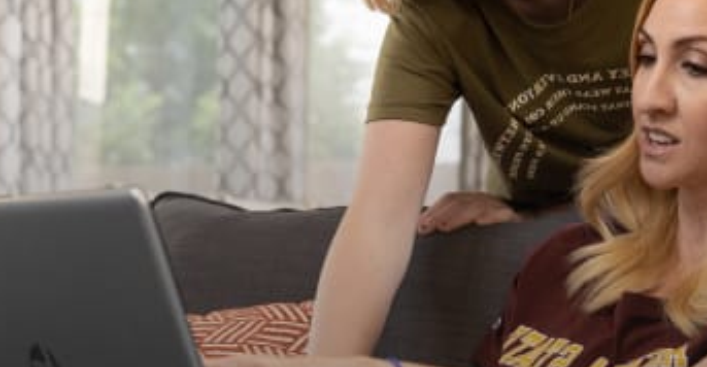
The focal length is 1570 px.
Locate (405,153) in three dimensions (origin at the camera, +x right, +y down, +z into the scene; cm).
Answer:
(6, -3, 177)

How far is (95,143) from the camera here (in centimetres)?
536

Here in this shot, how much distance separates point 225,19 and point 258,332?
13.3 feet

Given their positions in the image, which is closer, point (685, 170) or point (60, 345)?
point (60, 345)

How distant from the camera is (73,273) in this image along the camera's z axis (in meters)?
1.02

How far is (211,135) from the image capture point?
19.2 ft

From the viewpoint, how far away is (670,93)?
4.76 ft

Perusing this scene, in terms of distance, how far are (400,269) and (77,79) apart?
12.3 feet

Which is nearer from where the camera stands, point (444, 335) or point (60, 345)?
point (60, 345)

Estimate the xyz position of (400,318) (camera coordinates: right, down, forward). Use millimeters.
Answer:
(56, 161, 1891)

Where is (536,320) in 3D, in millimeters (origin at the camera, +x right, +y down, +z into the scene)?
(183, 137, 1598)

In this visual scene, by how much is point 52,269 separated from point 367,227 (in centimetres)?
69

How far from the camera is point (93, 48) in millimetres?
5345

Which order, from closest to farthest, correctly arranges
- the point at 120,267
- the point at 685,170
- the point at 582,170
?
the point at 120,267, the point at 685,170, the point at 582,170

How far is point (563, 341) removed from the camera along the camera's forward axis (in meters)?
1.52

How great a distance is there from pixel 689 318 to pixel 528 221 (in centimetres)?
51

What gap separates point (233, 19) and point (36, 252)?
15.7 feet

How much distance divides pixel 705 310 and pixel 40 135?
12.0 ft

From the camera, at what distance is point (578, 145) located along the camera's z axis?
1858 mm

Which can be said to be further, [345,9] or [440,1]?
[345,9]

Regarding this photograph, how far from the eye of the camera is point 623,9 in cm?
182

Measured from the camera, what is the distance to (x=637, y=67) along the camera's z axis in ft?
4.99

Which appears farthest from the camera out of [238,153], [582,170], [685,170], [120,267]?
[238,153]
